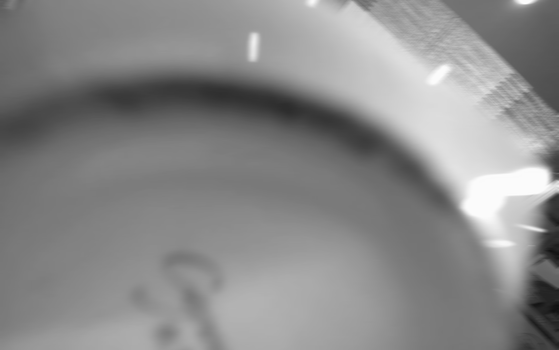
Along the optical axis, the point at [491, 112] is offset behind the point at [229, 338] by 54 cm.
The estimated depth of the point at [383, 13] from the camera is 63 cm.
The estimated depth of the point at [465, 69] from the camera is 60 cm.
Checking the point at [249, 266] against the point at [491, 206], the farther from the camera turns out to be the point at [491, 206].
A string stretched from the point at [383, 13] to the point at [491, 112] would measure 44 cm.
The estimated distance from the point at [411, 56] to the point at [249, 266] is 82 cm.
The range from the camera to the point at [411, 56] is 63 cm.
